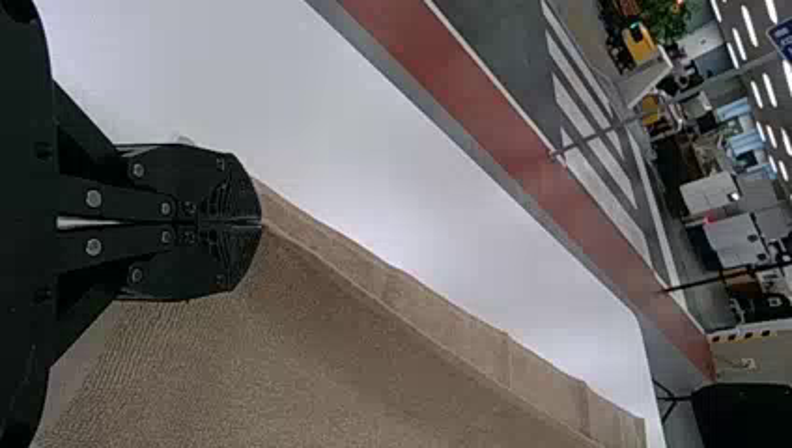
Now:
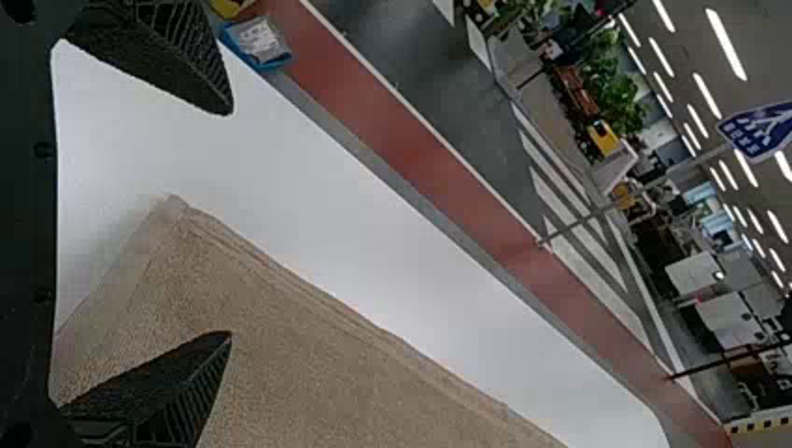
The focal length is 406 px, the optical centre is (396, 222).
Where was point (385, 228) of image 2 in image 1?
[382, 125]
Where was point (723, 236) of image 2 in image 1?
[749, 156]
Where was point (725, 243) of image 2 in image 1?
[749, 164]
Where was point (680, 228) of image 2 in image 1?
[704, 146]
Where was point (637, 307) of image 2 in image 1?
[644, 223]
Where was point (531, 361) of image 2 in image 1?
[520, 262]
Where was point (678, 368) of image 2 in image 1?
[674, 282]
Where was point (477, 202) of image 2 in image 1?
[492, 109]
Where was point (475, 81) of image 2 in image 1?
out of view
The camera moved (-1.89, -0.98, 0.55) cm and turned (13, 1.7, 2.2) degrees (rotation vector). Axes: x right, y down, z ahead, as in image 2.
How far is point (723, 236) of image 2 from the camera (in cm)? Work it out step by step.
Same point in image 1: (749, 156)
Lens distortion: small
With the camera's turn undone = (749, 156) rotated by (-13, -1.7, -2.2) degrees = (723, 236)
Parallax in x = 723 - 723 = 0 px, too small to triangulate
Depth by eye ~ 721.9 cm
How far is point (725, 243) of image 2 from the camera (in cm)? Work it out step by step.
Same point in image 1: (749, 164)
Lens distortion: small
With the camera's turn undone = (749, 164) rotated by (-13, -1.7, -2.2) degrees = (724, 244)
Parallax in x = 724 - 725 = -1 px, too small to triangulate
Depth by eye ~ 723.2 cm
